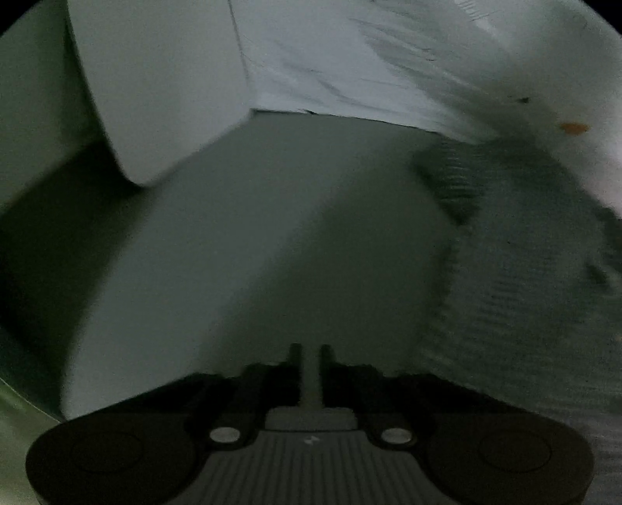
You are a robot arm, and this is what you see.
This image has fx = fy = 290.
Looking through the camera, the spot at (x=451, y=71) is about 14.7 inches away.
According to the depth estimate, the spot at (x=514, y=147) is 16.5 inches from the camera.
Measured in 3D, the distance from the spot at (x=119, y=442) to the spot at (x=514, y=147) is 25.1 inches.
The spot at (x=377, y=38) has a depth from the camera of 15.1 inches.
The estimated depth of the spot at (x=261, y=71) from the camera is 19.3 inches.
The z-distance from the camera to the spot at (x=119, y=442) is 1.9 inches.
